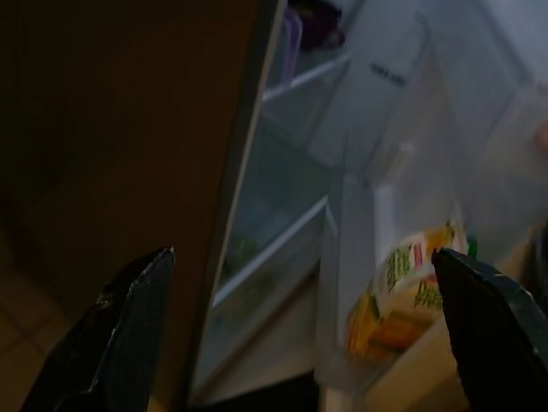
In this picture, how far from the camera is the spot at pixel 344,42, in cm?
71
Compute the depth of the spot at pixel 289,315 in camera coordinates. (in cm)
87
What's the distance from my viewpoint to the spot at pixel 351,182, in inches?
33
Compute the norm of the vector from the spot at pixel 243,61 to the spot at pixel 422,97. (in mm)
501
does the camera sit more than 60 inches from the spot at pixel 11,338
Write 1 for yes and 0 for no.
0
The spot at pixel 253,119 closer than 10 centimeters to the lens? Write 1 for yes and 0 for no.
0
